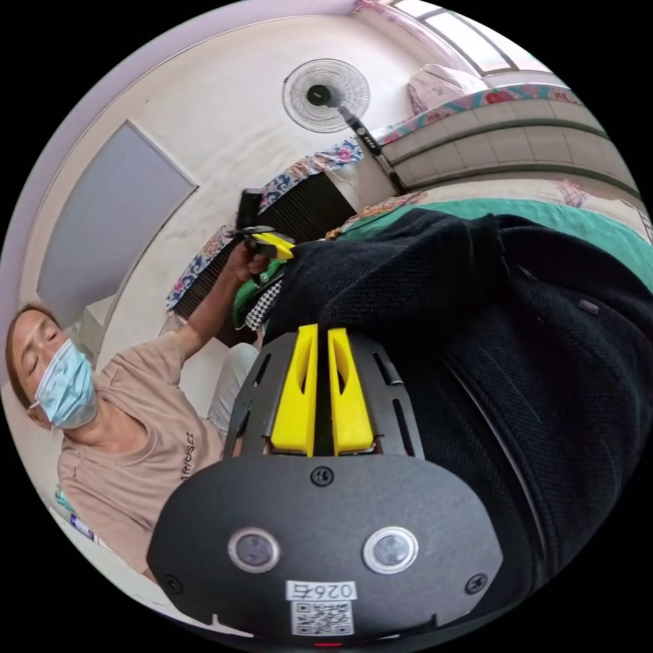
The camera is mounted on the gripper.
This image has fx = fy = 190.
Is the point at <286, 417> out past 30 mm from the camera?
Yes
In this photo, does the point at <197, 231> lie less than 840 mm from the point the shot was taken from?
No
Any idea how far the point at <171, 230> is from the point at <286, 417> (mm)?
1630
Are the camera and the point at <354, 169> separated by more than 600 mm?
Yes
I'd like to know the distance between the point at <354, 169> and the point at <392, 171>. In mm, please.
341
Along the viewing direction, how far away is the point at <360, 230> (mm)?
810
